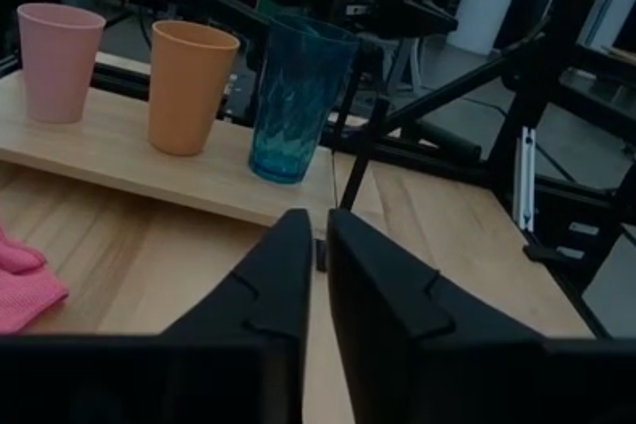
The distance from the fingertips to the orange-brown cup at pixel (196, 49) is 15.4 inches.
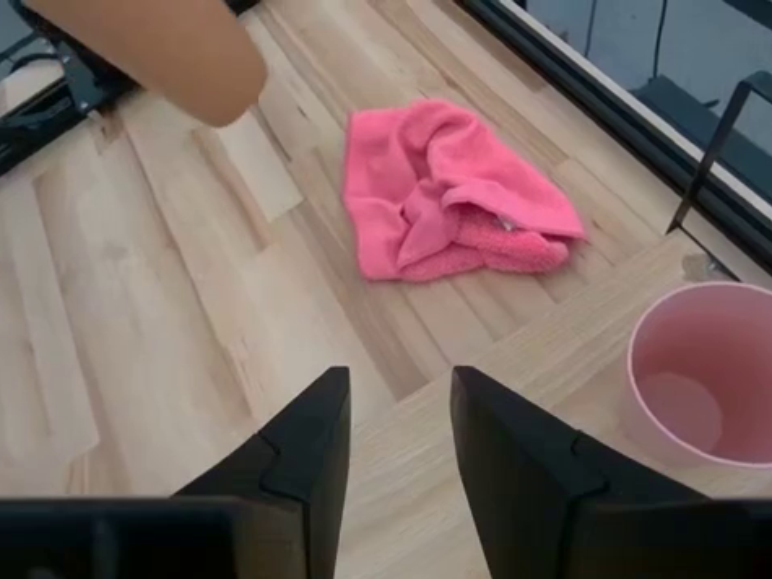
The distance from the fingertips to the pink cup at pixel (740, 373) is 10.2 inches.
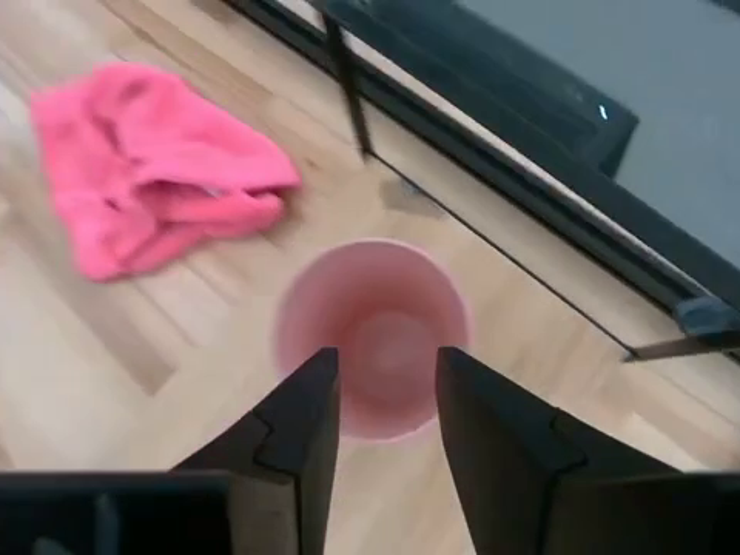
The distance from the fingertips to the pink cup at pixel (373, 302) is 6.8 inches.
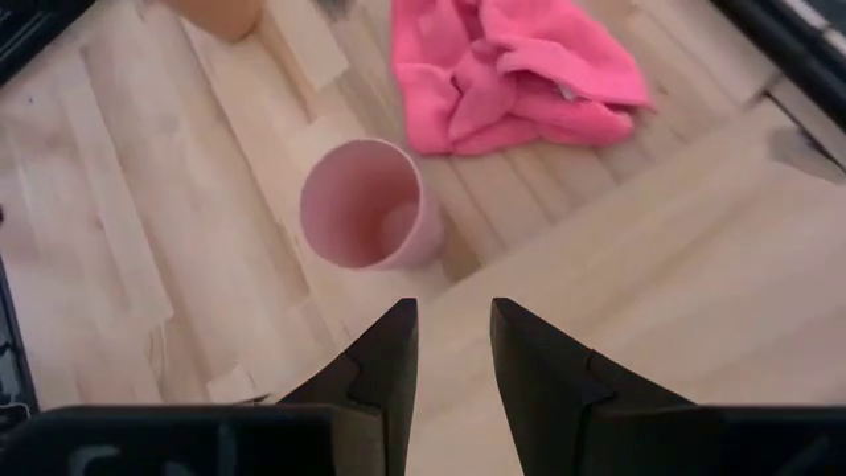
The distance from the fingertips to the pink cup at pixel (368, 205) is 9.0 inches.
